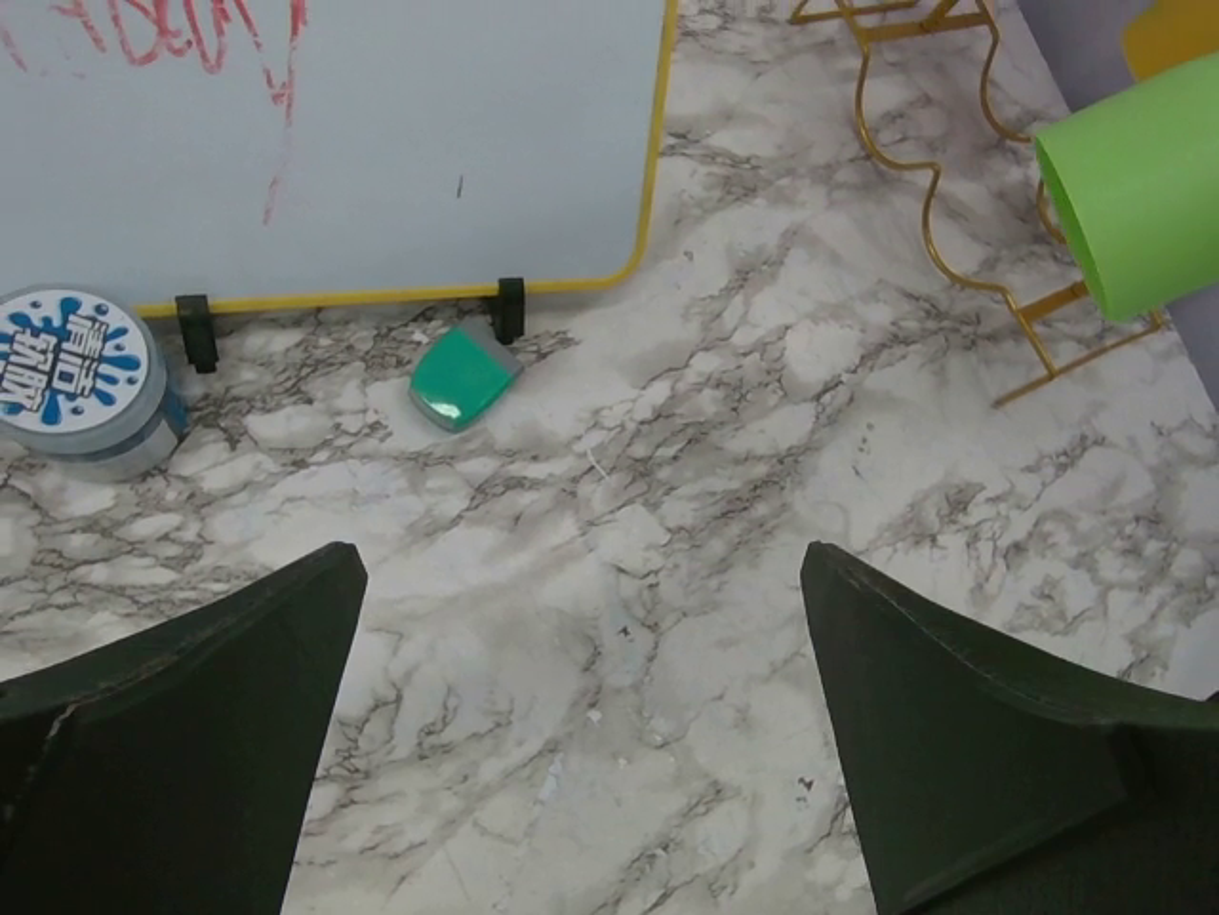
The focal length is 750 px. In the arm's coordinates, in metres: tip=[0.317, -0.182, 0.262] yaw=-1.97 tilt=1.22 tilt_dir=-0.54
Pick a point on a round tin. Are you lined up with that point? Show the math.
Round tin: pixel (77, 372)
Where the gripper would land if lowered vertically: (425, 651)
Offset right in the image: about -0.149 m
Offset up in the image: about 0.094 m
Image right, in the arm's axes = (cos(yaw), sin(yaw)) = (cos(-1.97), sin(-1.97)) = (-0.389, -0.921)
Image up, in the arm's axes = (-sin(yaw), cos(yaw)) = (0.921, -0.389)
Move = offset right * image right + offset up * image up = -0.149 * (-0.389, -0.921) + 0.094 * (0.921, -0.389) = (0.145, 0.101) m
Target = tip + move = (0.317, -0.182) + (0.145, 0.101) = (0.462, -0.081) m
Length of the move = sqrt(0.145^2 + 0.101^2) = 0.177 m
Lined up (within 0.02 m)? 0.177 >= 0.02, so no
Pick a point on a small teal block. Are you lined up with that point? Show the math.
Small teal block: pixel (461, 376)
Where the gripper would land if lowered vertically: (425, 651)
Offset right in the image: about 0.004 m
Offset up in the image: about 0.137 m
Image right, in the arm's axes = (cos(yaw), sin(yaw)) = (cos(-1.97), sin(-1.97)) = (-0.389, -0.921)
Image up, in the arm's axes = (-sin(yaw), cos(yaw)) = (0.921, -0.389)
Move = offset right * image right + offset up * image up = 0.004 * (-0.389, -0.921) + 0.137 * (0.921, -0.389) = (0.125, -0.057) m
Target = tip + move = (0.317, -0.182) + (0.125, -0.057) = (0.442, -0.239) m
Length of the move = sqrt(0.125^2 + (-0.057)^2) = 0.137 m
Lined up (within 0.02 m)? 0.137 >= 0.02, so no
